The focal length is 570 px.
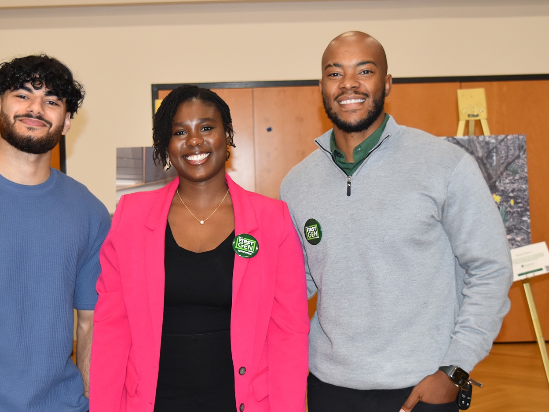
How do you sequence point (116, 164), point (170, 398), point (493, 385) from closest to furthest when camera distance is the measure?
1. point (170, 398)
2. point (493, 385)
3. point (116, 164)

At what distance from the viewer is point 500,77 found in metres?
5.78

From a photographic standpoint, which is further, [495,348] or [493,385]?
[495,348]

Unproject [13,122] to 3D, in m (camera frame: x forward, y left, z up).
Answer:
(1.70, 0.80, 0.26)

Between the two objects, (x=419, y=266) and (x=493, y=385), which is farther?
(x=493, y=385)

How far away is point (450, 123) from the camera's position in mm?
5783

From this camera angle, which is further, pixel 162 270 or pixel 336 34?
pixel 336 34

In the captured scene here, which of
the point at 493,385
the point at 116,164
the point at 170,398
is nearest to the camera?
the point at 170,398

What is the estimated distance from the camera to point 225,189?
1875mm

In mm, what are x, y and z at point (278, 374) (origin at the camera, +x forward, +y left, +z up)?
(1681, -11, -500)

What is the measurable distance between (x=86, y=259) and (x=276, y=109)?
409 cm

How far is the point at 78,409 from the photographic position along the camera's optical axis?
1.69 meters

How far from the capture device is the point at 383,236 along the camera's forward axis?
1.66 meters

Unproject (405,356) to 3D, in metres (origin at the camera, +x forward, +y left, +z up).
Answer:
(1.62, -0.37, -0.42)

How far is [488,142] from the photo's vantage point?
4.18 metres

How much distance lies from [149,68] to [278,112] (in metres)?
1.37

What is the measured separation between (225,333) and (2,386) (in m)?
0.65

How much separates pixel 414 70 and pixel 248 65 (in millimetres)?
1670

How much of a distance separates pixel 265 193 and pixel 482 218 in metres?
4.10

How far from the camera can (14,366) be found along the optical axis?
5.19 ft

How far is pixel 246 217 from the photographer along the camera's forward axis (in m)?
1.73

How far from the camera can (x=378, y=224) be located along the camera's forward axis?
167 centimetres

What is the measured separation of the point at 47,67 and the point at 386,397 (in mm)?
1441
